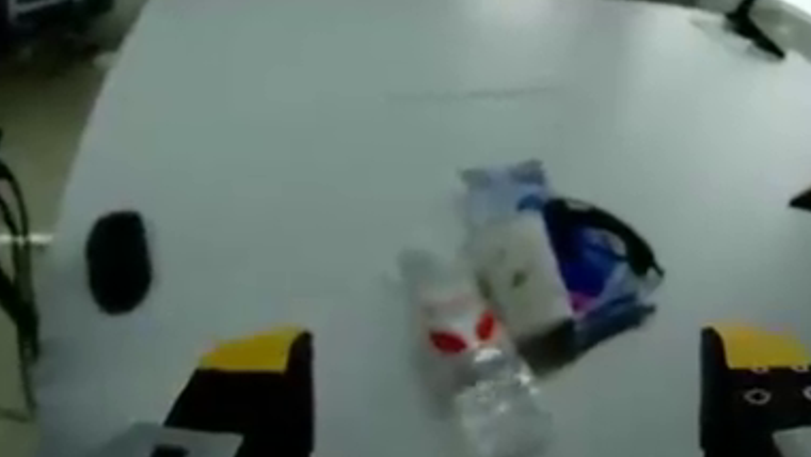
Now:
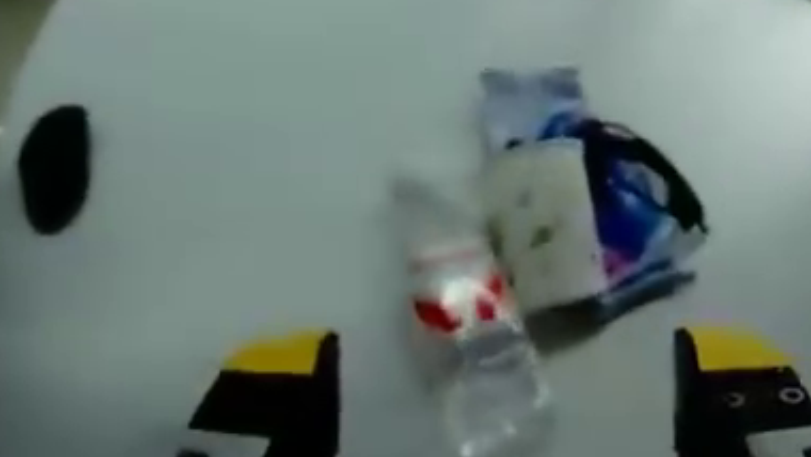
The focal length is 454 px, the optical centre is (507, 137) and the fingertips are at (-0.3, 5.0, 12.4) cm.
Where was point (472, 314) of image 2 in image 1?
[473, 337]
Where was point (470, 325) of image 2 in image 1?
[472, 346]
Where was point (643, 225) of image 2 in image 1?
[602, 270]
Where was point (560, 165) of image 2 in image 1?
[525, 229]
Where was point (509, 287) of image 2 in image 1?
[499, 321]
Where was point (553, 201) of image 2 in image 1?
[523, 253]
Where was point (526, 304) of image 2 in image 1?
[514, 332]
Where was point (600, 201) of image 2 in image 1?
[564, 256]
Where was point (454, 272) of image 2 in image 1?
[455, 311]
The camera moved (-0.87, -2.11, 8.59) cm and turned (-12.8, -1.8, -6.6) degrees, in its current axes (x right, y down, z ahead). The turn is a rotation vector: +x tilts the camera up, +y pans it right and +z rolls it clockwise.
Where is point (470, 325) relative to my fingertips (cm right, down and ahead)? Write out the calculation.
In image 1: (472, 346)
Lens distortion: too large to triangulate
Depth ≈ 19.7 cm
Right of the camera ≈ -1.7 cm
Down from the camera ≈ 8.7 cm
From the fingertips = (right, down, depth) - fingertips = (-1.7, 8.7, 19.7) - (-0.3, 5.0, 12.4) = (-1.4, 3.7, 7.3) cm
Between the fingers? no
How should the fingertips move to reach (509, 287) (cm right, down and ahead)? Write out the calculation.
In image 1: (499, 321)
Lens distortion: too large to triangulate
Depth ≈ 21.7 cm
Right of the camera ≈ 0.1 cm
Down from the camera ≈ 7.5 cm
From the fingertips = (right, down, depth) - fingertips = (0.1, 7.5, 21.7) - (-0.3, 5.0, 12.4) = (0.4, 2.5, 9.3) cm
Between the fingers? no
